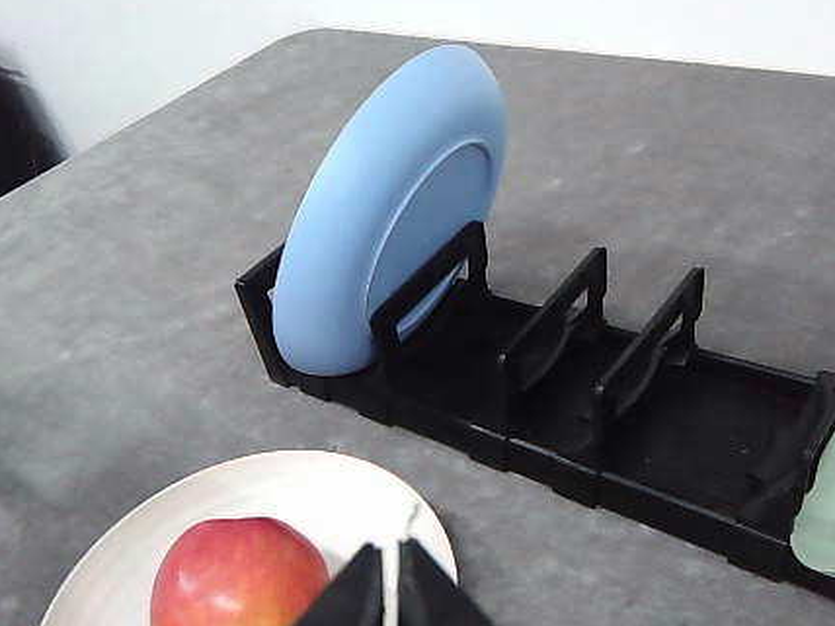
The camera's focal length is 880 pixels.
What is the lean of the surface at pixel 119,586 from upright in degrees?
64°
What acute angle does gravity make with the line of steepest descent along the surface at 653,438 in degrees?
89°
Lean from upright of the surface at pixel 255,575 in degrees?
64°
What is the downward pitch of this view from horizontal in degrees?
36°
